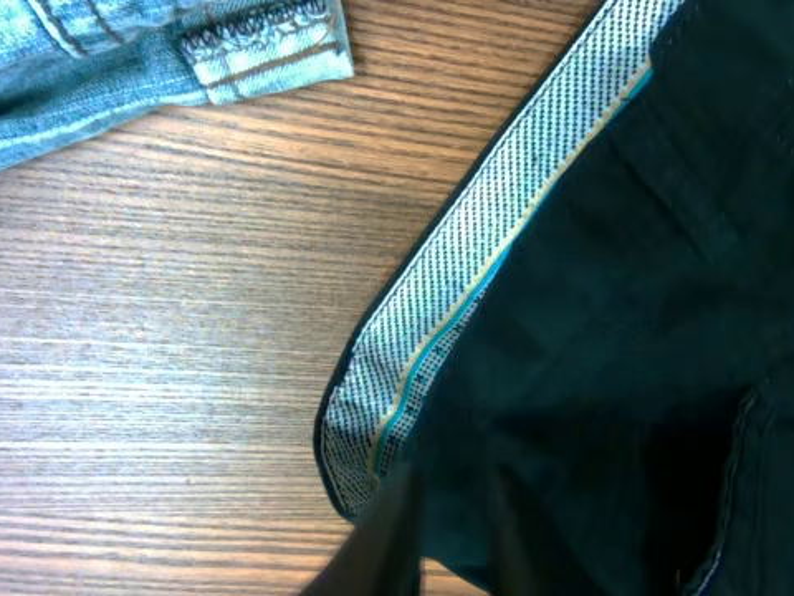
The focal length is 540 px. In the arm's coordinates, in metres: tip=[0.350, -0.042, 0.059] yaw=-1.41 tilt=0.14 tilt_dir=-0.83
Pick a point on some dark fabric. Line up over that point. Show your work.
Dark fabric: pixel (715, 374)
Going straight down, the gripper lands at: (431, 334)
Offset right in the image ~ 0.093 m
Offset up in the image ~ -0.020 m
Image right, in the arm's axes = (cos(yaw), sin(yaw)) = (cos(-1.41), sin(-1.41)) = (0.160, -0.987)
Image up, in the arm's axes = (-sin(yaw), cos(yaw)) = (0.987, 0.160)
Move = offset right * image right + offset up * image up = 0.093 * (0.160, -0.987) + (-0.020) * (0.987, 0.160) = (-0.005, -0.095) m
New position = tip + move = (0.350, -0.042) + (-0.005, -0.095) = (0.345, -0.137) m
Length of the move = sqrt((-0.005)**2 + (-0.095)**2) = 0.095 m
Lined up to begin with (within 0.02 m)? 0.095 >= 0.02, so no
